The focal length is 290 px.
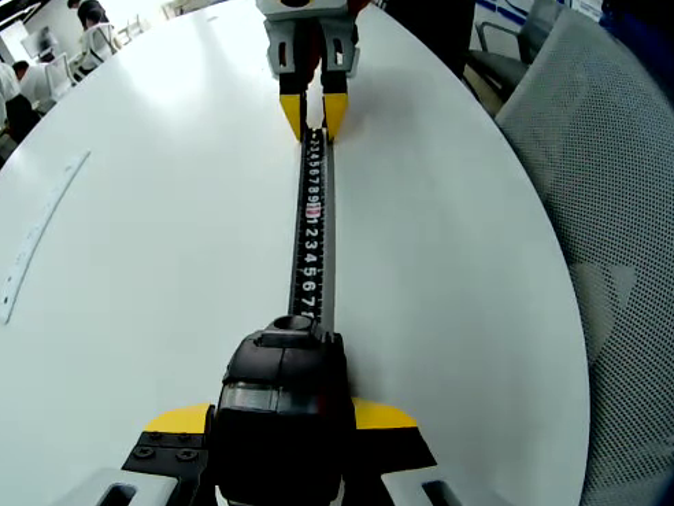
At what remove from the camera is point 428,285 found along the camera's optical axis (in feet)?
0.610

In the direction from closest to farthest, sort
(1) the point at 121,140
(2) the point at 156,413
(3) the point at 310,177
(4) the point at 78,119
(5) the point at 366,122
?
1. (2) the point at 156,413
2. (3) the point at 310,177
3. (5) the point at 366,122
4. (1) the point at 121,140
5. (4) the point at 78,119

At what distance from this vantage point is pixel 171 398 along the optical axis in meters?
0.150

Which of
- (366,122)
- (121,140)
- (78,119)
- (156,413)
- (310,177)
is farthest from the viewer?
(78,119)

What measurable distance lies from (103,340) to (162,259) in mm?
87

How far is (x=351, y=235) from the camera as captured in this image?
20.9 cm

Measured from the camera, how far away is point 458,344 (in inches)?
6.48

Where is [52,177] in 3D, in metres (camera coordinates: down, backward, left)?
(-0.147, -0.323, 0.504)

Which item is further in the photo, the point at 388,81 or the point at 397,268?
the point at 388,81

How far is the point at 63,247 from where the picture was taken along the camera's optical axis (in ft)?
0.744

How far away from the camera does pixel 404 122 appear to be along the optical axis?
0.278 m

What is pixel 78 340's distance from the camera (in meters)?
0.169

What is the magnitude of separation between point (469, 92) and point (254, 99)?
0.939ft

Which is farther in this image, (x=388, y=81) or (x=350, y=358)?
(x=388, y=81)

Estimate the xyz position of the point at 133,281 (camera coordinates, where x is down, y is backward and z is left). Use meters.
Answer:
(0.023, -0.198, 0.167)

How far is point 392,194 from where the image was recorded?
227mm

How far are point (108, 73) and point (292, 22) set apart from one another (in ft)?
3.280

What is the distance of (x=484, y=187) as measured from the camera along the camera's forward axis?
0.749 ft

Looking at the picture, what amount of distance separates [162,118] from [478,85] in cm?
181.4

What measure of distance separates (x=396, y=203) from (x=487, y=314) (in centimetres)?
10.7

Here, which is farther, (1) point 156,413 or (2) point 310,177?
(2) point 310,177

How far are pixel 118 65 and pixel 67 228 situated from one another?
37.52 inches

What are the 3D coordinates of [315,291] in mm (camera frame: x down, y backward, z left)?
(25, -185, 14)
